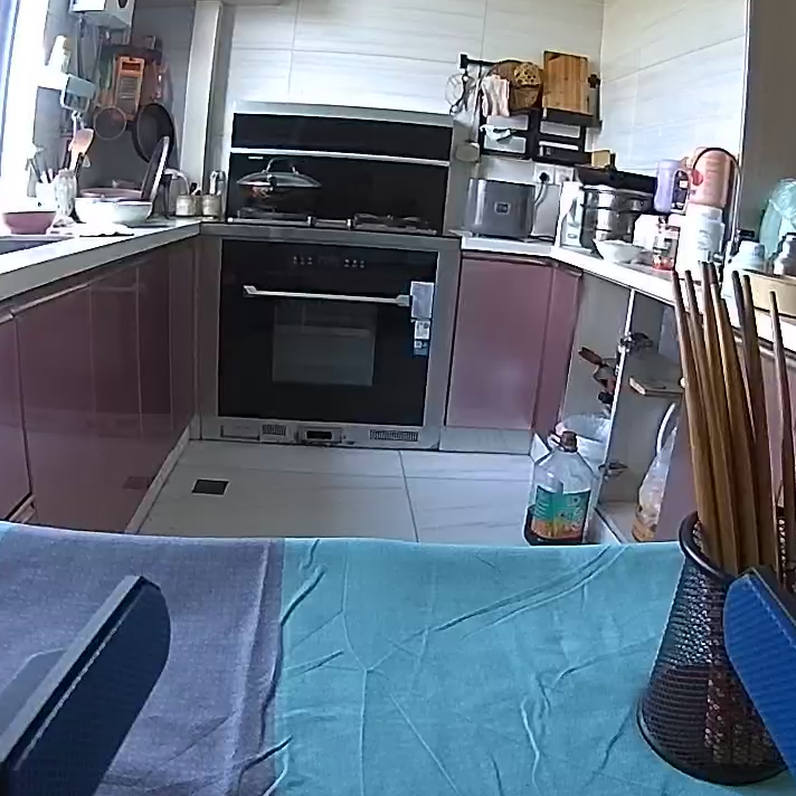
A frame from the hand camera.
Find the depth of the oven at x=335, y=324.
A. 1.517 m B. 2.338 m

B.

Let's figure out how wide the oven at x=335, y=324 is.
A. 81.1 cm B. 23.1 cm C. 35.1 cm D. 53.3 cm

A.

